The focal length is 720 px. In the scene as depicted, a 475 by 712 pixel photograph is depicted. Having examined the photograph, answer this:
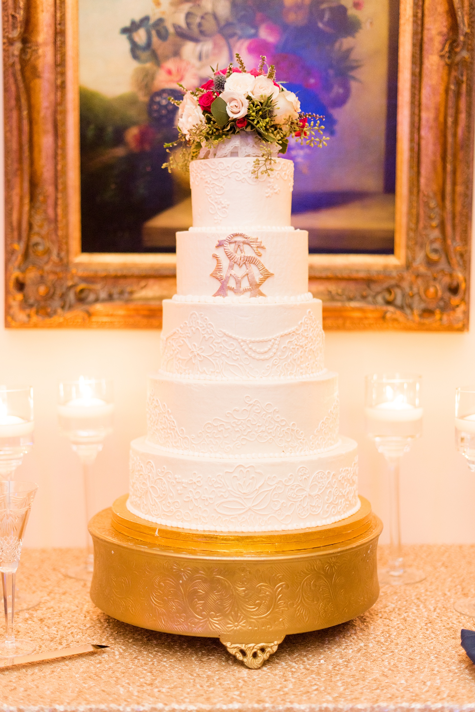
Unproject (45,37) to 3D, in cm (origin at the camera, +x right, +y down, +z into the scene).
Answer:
(-98, -162, 368)

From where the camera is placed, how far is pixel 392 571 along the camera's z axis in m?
3.58

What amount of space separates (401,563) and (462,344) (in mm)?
1238

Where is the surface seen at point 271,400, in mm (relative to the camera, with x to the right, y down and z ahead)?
(134, 175, 2814)

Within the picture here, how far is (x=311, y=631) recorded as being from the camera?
3053 mm

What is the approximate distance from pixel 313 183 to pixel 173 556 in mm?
2097

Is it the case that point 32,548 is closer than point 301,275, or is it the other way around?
point 301,275

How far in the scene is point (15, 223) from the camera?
3764mm

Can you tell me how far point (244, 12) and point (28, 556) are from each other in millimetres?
3071

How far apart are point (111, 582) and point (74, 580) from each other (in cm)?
72

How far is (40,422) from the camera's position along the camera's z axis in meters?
4.01

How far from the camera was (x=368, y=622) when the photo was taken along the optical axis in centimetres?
310

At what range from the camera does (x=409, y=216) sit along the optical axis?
12.6ft

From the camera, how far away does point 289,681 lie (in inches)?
102

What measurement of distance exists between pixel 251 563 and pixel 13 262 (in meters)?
2.09

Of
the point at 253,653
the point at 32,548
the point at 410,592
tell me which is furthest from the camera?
the point at 32,548

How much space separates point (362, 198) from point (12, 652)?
2.70 metres

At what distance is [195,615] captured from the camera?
2.71 metres

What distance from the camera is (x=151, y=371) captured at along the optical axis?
12.8 feet

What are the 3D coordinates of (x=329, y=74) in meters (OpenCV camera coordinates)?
(0.47, -1.45, 3.71)

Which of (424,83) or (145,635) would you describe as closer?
(145,635)

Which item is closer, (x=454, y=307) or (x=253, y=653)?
(x=253, y=653)

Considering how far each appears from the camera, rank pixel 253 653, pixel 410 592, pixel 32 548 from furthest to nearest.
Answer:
1. pixel 32 548
2. pixel 410 592
3. pixel 253 653
